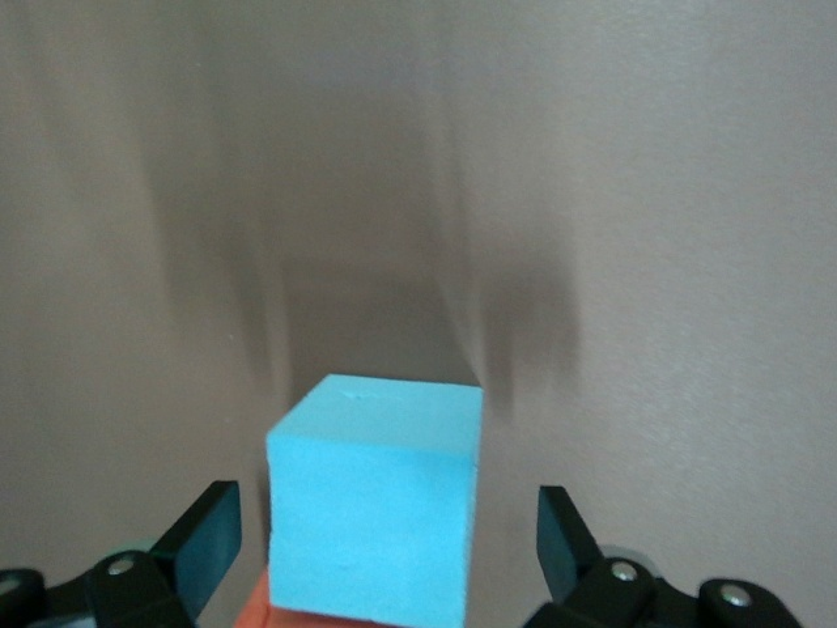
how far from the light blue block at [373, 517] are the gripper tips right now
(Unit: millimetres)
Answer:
25
